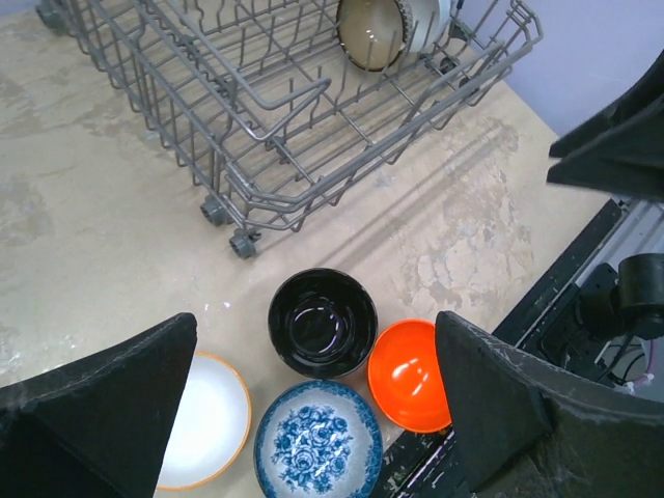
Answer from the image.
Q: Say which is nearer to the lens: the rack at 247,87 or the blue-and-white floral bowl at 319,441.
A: The rack
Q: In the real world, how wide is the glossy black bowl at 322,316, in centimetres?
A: Approximately 11.1 centimetres
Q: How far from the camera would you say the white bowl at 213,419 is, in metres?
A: Approximately 0.381 metres
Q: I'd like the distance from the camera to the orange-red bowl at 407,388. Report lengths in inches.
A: Approximately 17.2 inches
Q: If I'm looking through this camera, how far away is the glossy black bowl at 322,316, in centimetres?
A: Approximately 45.1 centimetres
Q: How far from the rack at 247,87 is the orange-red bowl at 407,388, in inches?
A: Approximately 13.2 inches
